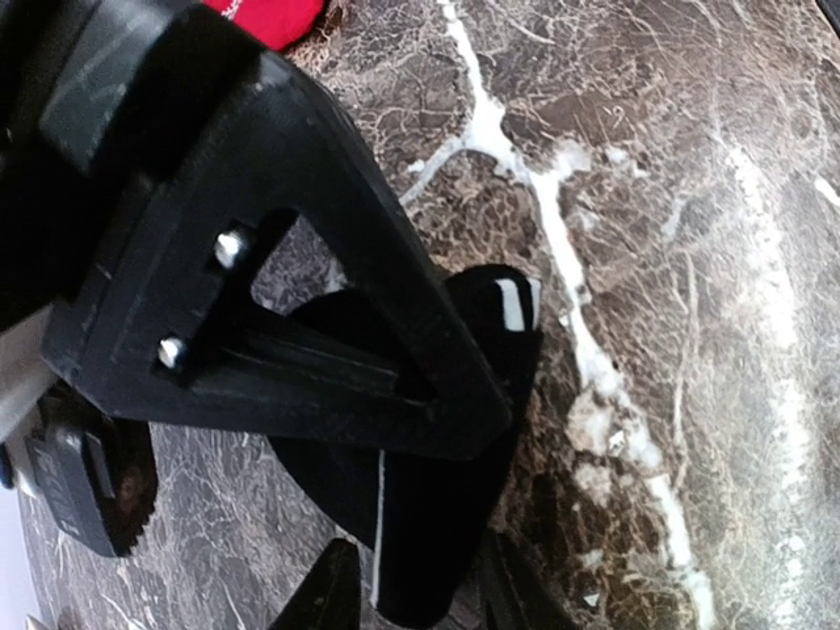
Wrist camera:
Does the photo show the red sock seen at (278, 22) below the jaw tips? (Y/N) N.
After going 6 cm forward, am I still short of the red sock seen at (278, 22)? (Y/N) Y
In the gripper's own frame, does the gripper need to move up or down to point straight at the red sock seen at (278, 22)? Move up.
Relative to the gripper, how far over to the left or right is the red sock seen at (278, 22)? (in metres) Something like 0.060 m left.
